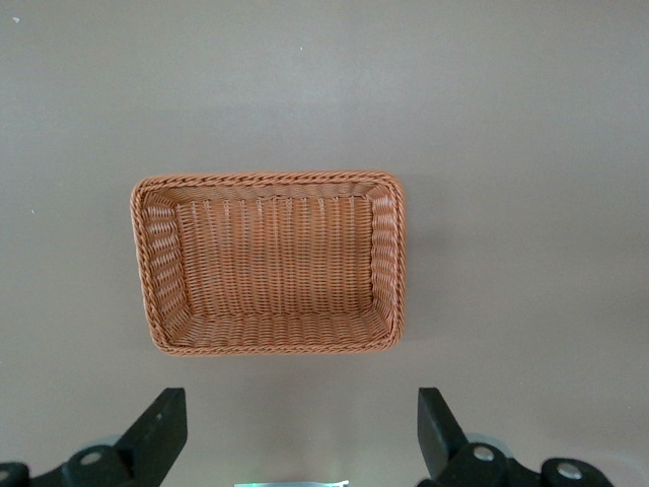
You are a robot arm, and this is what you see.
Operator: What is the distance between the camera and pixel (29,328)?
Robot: 58.7 centimeters
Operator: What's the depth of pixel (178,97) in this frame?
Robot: 51.5 centimeters
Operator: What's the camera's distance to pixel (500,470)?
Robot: 9.7 centimeters
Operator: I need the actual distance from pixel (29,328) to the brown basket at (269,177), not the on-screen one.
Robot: 44.3 centimeters
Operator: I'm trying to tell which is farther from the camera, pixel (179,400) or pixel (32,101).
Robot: Pixel (32,101)
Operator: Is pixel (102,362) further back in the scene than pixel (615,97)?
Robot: Yes
